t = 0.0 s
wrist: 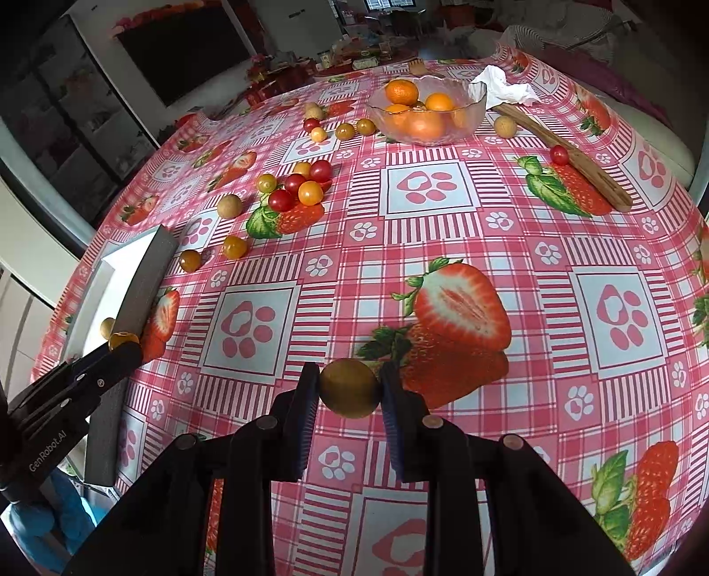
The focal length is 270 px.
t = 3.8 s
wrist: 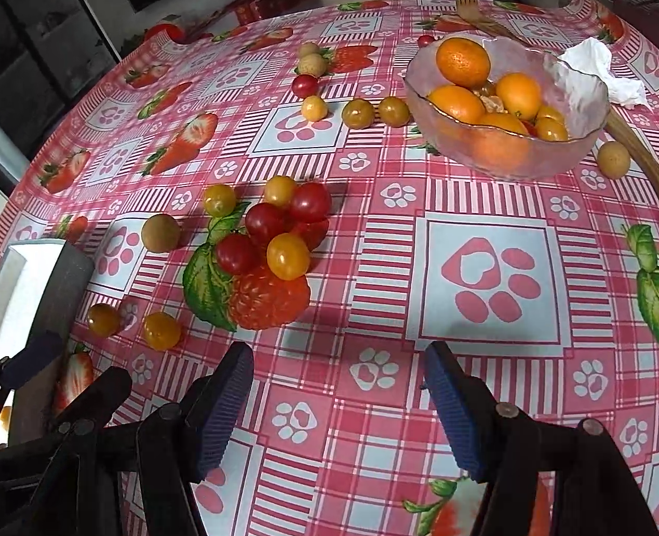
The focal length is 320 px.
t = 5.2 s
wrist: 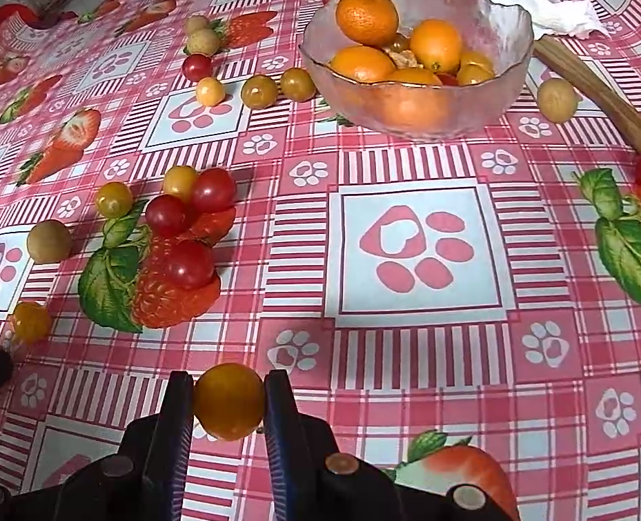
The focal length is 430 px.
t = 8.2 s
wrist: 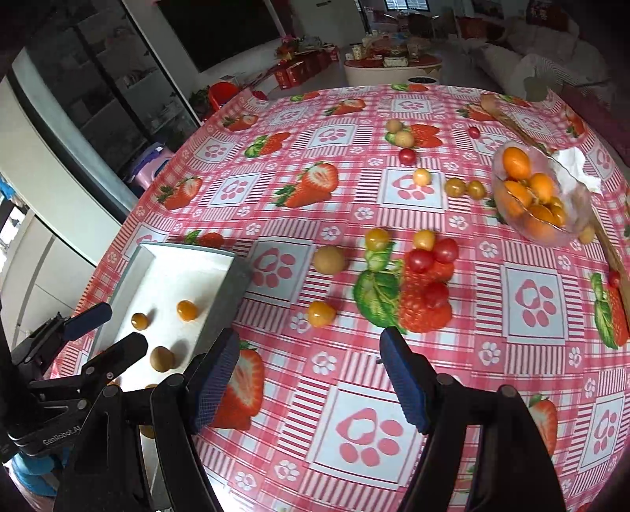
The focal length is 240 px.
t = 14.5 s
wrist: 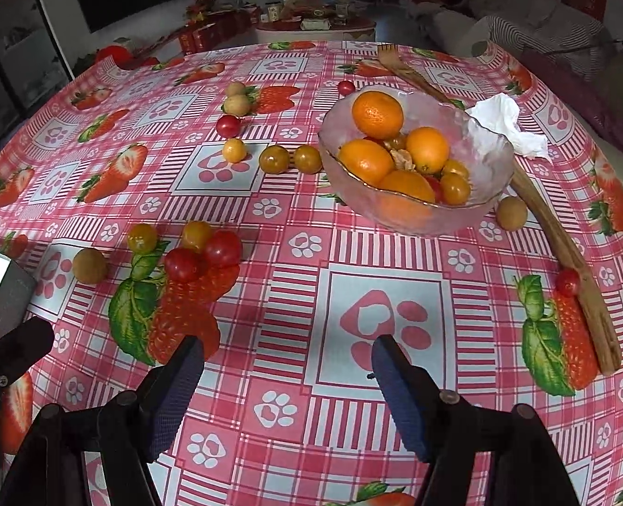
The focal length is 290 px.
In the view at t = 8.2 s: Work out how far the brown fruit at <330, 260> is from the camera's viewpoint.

19.7 cm

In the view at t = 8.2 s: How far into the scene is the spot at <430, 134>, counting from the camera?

27.9 cm

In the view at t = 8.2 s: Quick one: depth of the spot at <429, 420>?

6.0 cm

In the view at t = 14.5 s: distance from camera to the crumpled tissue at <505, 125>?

19.5 cm

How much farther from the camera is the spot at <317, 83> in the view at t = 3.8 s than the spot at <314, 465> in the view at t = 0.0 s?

11.3 cm

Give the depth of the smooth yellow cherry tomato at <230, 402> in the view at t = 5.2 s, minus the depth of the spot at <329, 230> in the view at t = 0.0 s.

-9.4 cm

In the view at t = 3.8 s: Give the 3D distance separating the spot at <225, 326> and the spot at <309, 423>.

6.5 cm

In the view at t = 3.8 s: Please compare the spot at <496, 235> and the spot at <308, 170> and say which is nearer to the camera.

The spot at <496, 235>

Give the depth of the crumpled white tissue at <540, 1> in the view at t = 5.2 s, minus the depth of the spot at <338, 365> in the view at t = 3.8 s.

9.2 cm

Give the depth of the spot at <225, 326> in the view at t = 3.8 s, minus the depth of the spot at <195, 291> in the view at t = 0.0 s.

-6.6 cm

